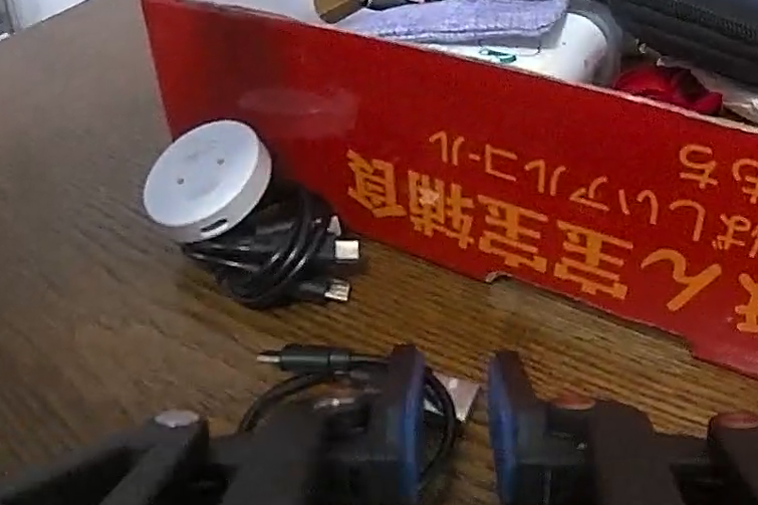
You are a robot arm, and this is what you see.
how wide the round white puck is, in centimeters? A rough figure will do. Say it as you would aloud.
four centimetres
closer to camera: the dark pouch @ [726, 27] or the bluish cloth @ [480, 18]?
the dark pouch
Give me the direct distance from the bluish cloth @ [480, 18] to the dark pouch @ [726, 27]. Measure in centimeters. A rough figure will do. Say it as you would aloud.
eight centimetres
